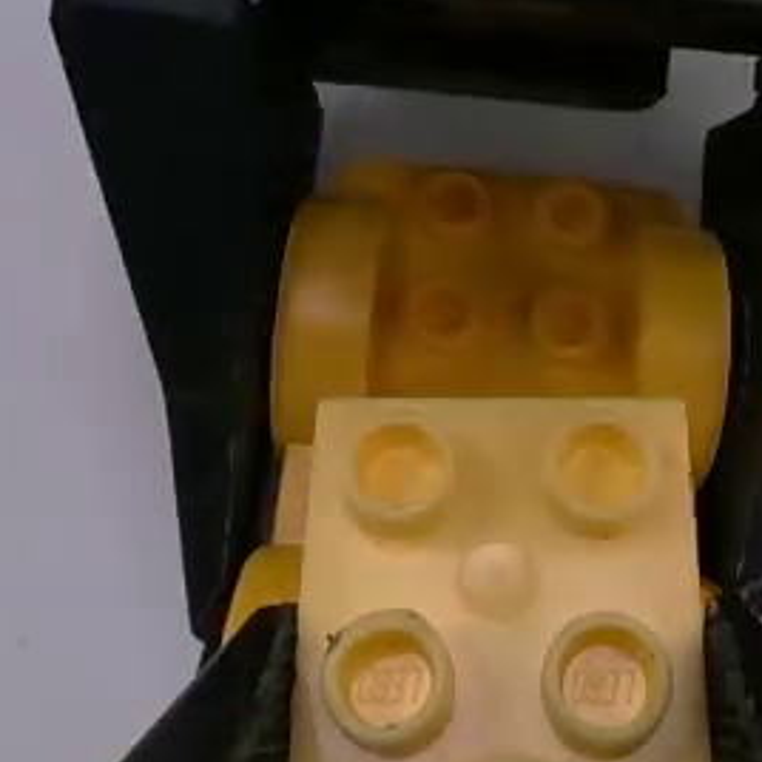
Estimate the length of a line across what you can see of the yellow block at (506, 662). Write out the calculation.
Physical span ≈ 3.1 cm
Endpoints: (299, 662), (700, 662)
Span in pixels = 700 − 299 = 401 px
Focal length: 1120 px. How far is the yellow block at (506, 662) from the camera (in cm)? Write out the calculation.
Depth = focal length × physical span / span in pixels = 1120 × 3.1 / 401 = 8.7 cm
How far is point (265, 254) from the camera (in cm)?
12.1
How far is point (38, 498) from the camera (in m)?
0.154
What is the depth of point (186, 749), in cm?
6.8
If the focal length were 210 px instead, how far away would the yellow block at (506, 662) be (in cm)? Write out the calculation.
Depth = focal length × physical span / span in pixels = 210 × 3.1 / 401 = 1.6 cm
